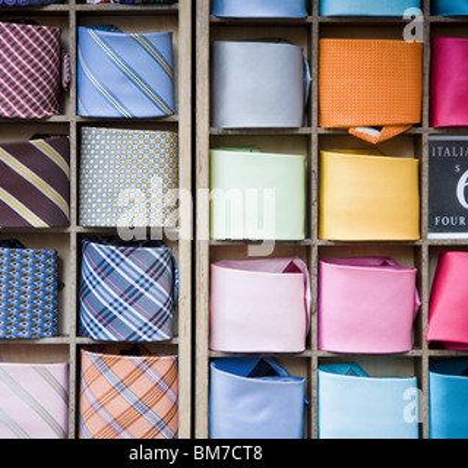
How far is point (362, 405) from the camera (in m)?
2.143
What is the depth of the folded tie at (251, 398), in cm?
213.9
